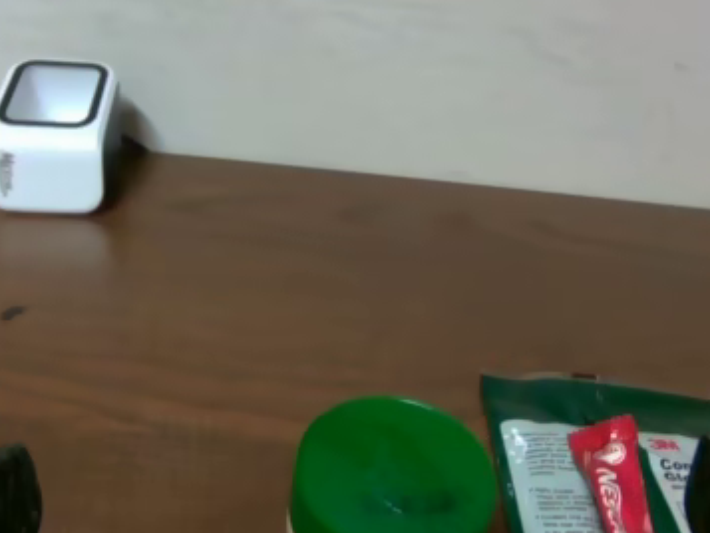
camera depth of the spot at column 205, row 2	55cm
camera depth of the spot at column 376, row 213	55cm
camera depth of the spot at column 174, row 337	38cm
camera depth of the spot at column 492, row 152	61cm
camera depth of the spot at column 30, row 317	38cm
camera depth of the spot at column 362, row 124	60cm
